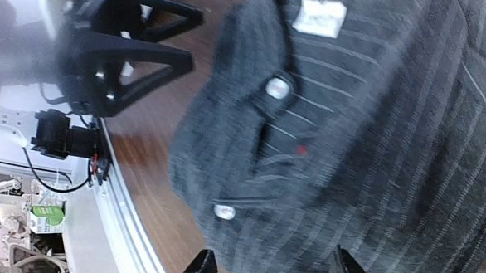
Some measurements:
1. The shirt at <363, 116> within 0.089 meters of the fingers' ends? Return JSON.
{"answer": true}
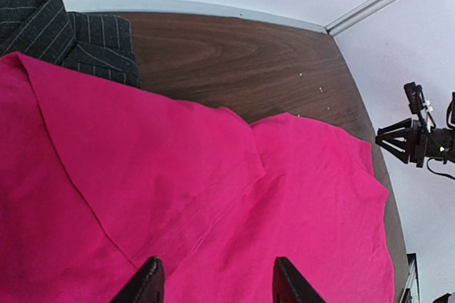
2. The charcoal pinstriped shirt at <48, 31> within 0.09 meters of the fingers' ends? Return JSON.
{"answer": false}
